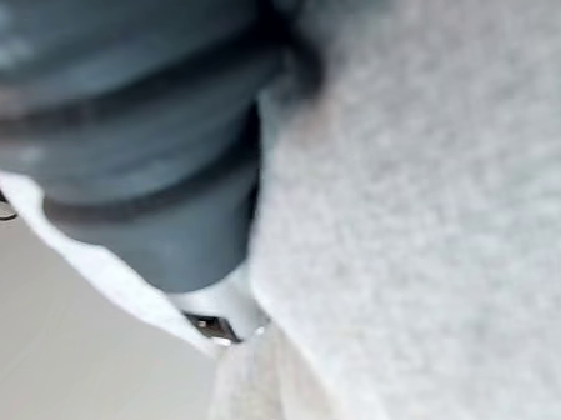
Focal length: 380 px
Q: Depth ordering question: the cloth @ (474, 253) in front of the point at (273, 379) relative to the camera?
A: yes
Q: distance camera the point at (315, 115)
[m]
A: Somewhere near 0.068 m.
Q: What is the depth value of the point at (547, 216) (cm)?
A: About 5.0 cm.
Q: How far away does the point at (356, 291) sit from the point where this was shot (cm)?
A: Its depth is about 6.5 cm.
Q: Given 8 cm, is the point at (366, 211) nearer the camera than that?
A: yes
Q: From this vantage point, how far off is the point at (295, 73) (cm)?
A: Close to 7.1 cm.
